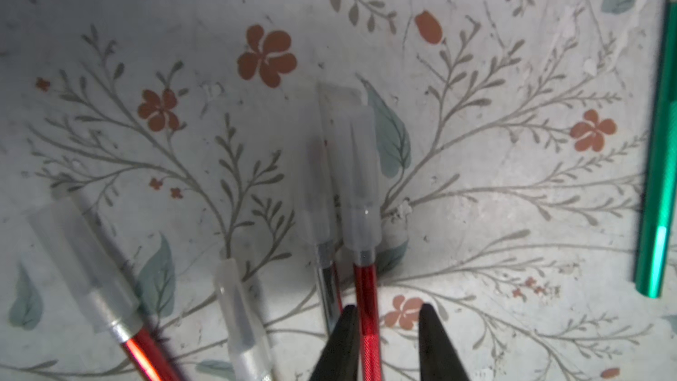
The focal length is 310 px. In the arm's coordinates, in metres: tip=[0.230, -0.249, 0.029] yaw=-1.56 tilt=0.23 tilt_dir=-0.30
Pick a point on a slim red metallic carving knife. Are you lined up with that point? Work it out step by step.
Slim red metallic carving knife: at (368, 345)
Where the gripper would land: (382, 292)
Error right in the picture: about -0.005 m
Error up in the picture: about -0.018 m
Picture right, in the arm's axes = (cos(yaw), sin(yaw)) = (cos(-1.56), sin(-1.56)) = (0.011, -1.000)
Picture up, in the arm's axes = (-sin(yaw), cos(yaw)) = (1.000, 0.011)
Move = error right * picture right + error up * picture up = -0.005 * (0.011, -1.000) + (-0.018) * (1.000, 0.011) = (-0.018, 0.005) m
Goal = tip + move = (0.230, -0.249) + (-0.018, 0.005) = (0.212, -0.244) m
Length of the move = sqrt((-0.018)^2 + 0.005^2) = 0.019 m
Lined up (within 0.02 m)? 0.019 < 0.02, so yes
